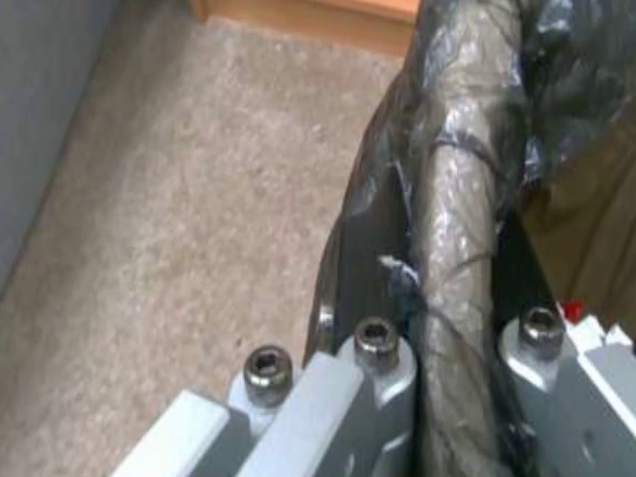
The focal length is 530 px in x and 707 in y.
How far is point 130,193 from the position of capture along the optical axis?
60.4 cm

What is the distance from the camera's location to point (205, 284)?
0.554 m

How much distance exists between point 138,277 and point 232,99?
19.9 centimetres

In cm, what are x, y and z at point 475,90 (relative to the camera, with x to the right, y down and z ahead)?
(3.3, -2.3, 11.0)

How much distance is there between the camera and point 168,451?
0.076 meters

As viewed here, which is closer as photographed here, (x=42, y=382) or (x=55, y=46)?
(x=42, y=382)

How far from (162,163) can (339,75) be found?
0.744 ft

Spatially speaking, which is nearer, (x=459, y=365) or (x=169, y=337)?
(x=459, y=365)

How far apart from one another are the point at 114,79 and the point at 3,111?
178 millimetres

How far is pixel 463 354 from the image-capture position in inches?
3.68

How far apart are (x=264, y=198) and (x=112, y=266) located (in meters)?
0.165

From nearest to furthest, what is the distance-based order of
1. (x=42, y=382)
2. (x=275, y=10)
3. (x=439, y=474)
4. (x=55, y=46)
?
(x=439, y=474)
(x=42, y=382)
(x=55, y=46)
(x=275, y=10)

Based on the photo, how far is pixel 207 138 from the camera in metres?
0.630

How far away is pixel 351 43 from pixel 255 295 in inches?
11.24

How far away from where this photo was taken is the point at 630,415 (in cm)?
7.2

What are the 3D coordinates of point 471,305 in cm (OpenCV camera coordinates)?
(2.8, 0.9, 9.6)

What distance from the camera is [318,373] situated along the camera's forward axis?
0.084 meters

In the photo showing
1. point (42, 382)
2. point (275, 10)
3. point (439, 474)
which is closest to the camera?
point (439, 474)

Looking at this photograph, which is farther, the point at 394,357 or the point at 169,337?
the point at 169,337

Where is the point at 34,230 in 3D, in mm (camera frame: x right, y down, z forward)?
(-302, -7, 588)

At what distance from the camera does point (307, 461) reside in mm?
71

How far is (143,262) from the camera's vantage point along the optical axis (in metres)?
0.567

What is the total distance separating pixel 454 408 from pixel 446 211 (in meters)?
0.028
